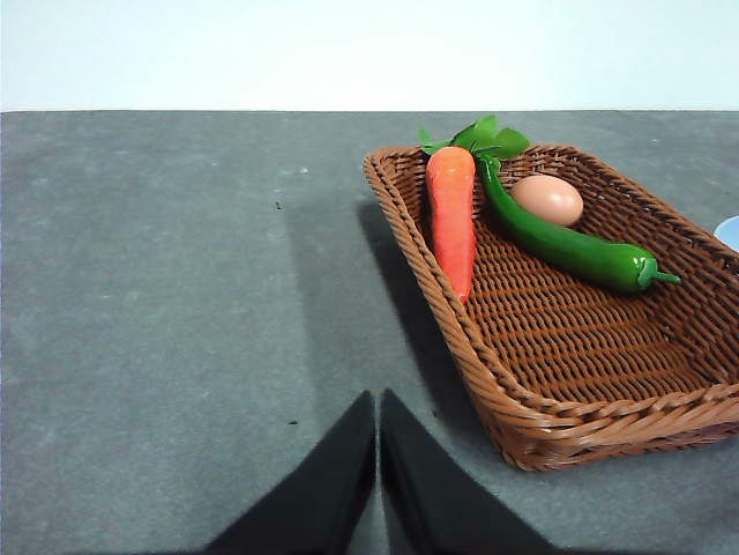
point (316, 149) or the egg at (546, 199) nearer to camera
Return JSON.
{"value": "egg at (546, 199)"}

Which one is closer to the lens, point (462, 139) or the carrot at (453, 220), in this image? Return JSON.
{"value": "carrot at (453, 220)"}

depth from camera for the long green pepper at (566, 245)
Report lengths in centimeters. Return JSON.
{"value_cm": 37.0}

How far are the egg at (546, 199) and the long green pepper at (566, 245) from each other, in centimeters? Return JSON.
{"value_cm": 5.6}

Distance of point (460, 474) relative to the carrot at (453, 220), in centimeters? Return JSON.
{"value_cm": 29.2}

